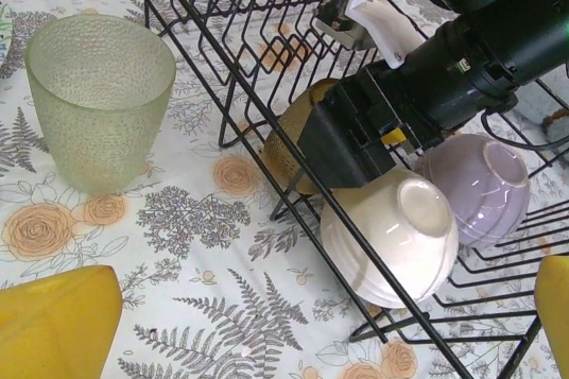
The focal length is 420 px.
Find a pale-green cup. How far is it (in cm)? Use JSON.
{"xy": [101, 115], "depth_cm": 21.9}
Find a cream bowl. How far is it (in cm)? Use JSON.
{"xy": [393, 237], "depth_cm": 29.4}
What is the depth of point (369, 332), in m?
0.298
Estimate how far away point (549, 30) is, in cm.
20.2
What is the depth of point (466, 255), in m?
0.413
